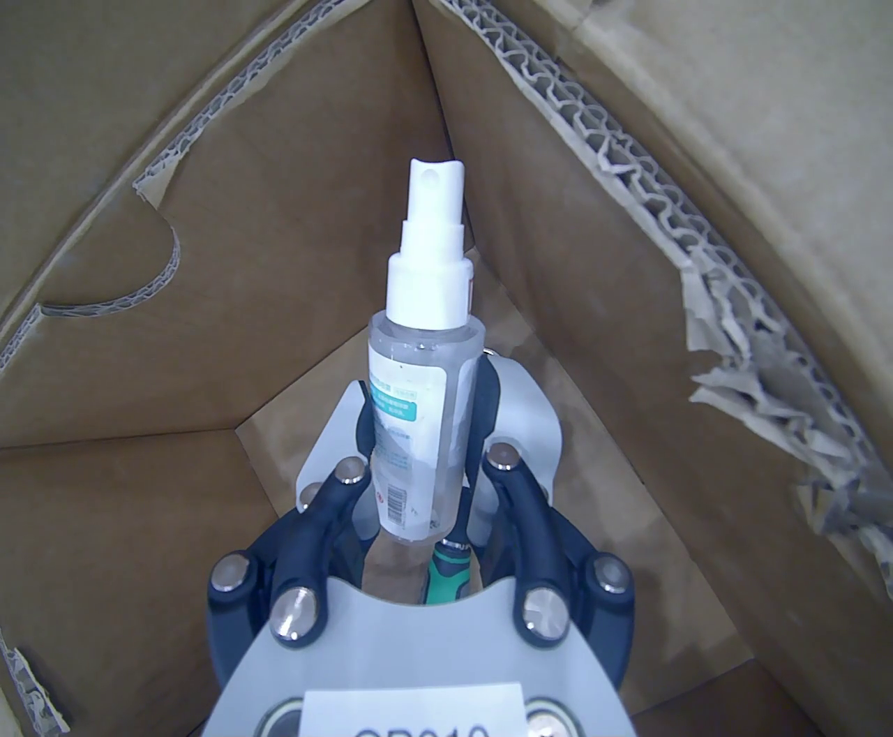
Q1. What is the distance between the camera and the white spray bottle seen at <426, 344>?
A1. It's roughly 9.3 cm from the lens.

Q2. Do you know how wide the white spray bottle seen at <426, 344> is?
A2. The white spray bottle seen at <426, 344>: about 3.3 cm.

